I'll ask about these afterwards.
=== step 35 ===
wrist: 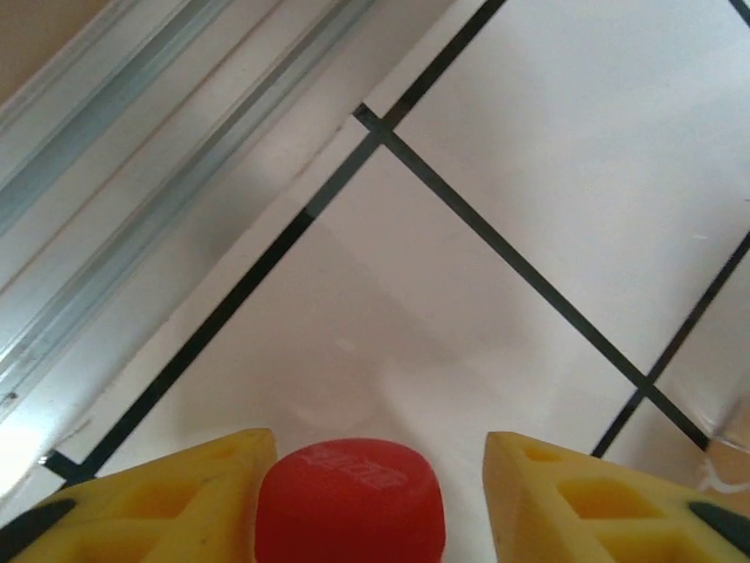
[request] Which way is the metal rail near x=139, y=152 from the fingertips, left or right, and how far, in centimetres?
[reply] Probably 5.2 centimetres to the left.
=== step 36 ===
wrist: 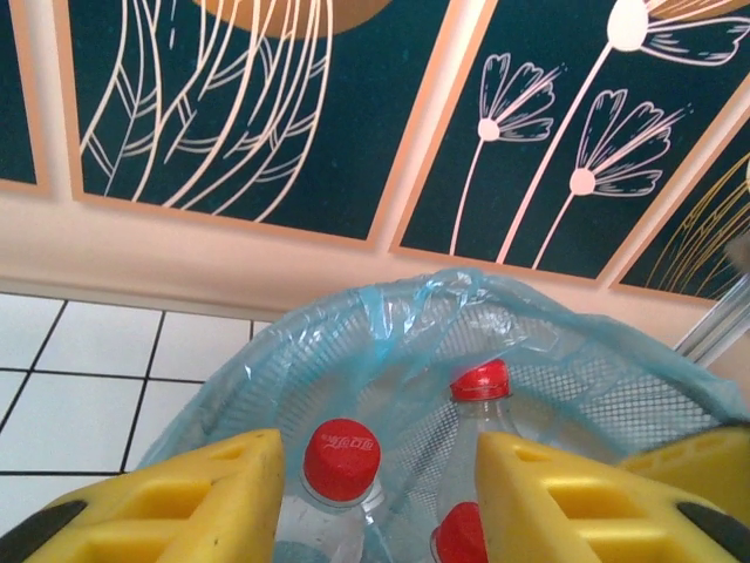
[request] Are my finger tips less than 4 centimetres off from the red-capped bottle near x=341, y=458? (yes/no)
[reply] no
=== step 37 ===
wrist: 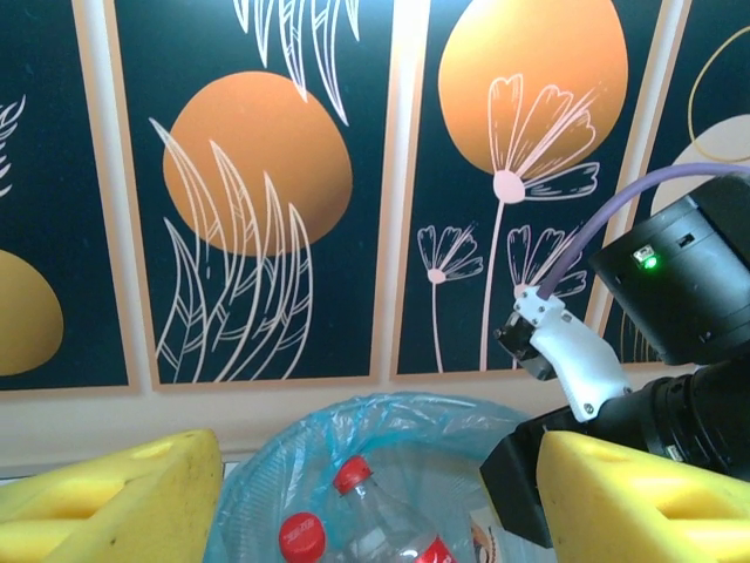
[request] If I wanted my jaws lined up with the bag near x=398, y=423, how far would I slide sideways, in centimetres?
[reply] From here, 1.8 centimetres to the right.
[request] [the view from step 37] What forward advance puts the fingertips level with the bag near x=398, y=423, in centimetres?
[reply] About 21.4 centimetres.
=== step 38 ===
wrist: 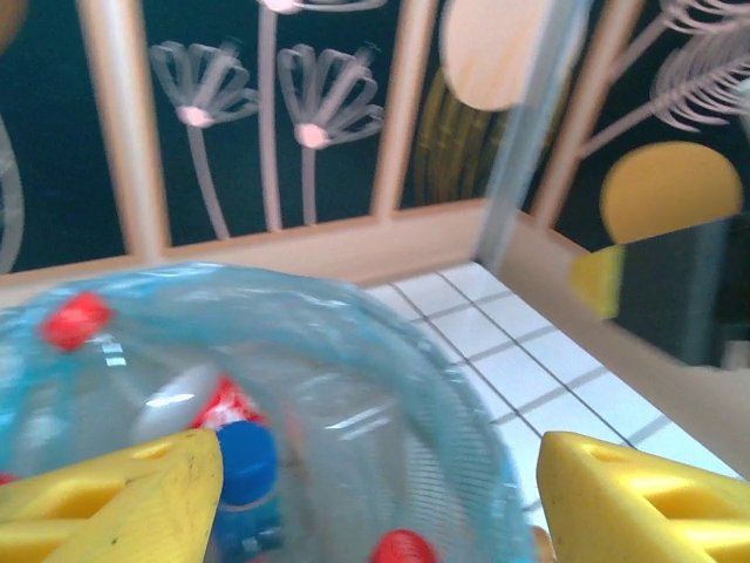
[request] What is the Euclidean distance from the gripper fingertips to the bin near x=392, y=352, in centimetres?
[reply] 16.7 centimetres from the fingertips.
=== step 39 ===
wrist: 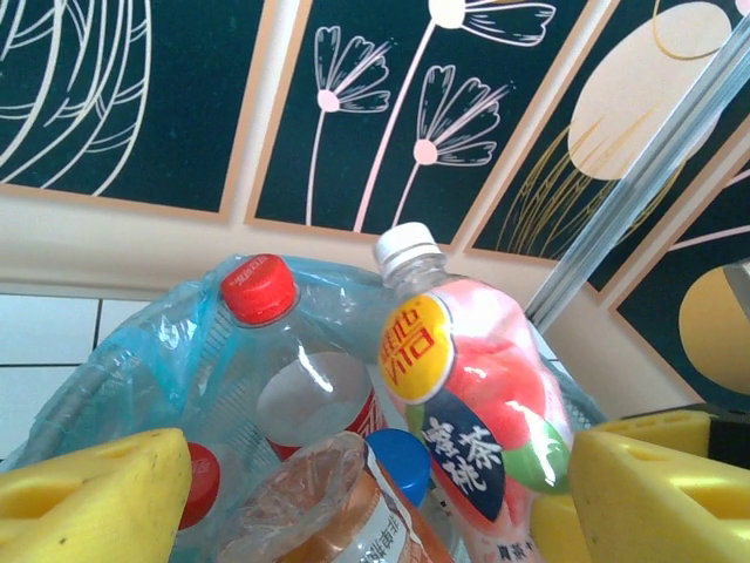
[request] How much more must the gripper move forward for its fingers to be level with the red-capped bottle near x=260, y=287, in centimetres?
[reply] 10.8 centimetres or so.
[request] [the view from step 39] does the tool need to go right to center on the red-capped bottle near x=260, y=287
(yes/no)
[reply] no
